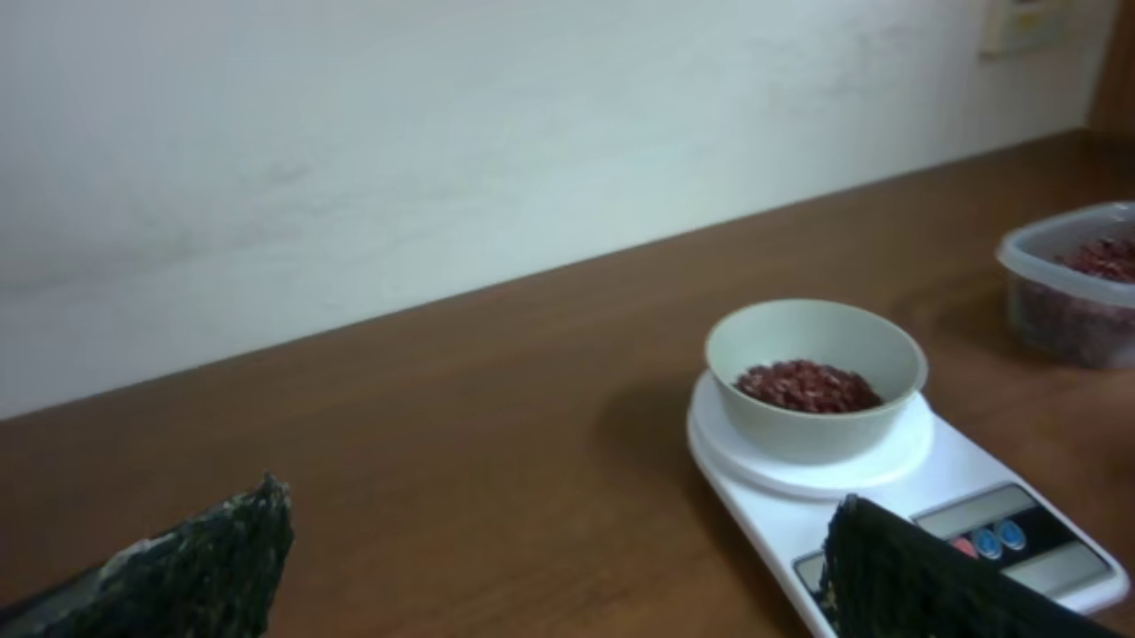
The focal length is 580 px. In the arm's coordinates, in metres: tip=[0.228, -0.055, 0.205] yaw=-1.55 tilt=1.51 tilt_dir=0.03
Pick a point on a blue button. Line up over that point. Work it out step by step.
Blue button: at (1011, 532)
Where the gripper would land: below the picture
Error right in the picture ≈ 0.203 m
Error up in the picture ≈ 0.137 m
Picture right, in the arm's axes = (cos(yaw), sin(yaw)) = (cos(-1.55), sin(-1.55)) = (0.021, -1.000)
Picture up, in the arm's axes = (-sin(yaw), cos(yaw)) = (1.000, 0.021)
Move = error right * picture right + error up * picture up = 0.203 * (0.021, -1.000) + 0.137 * (1.000, 0.021) = (0.141, -0.200) m
Goal = tip + move = (0.228, -0.055) + (0.141, -0.200) = (0.369, -0.255) m
Distance to move = sqrt(0.141^2 + (-0.200)^2) = 0.245 m
Already lined up (within 0.02 m)? 0.245 >= 0.02, so no
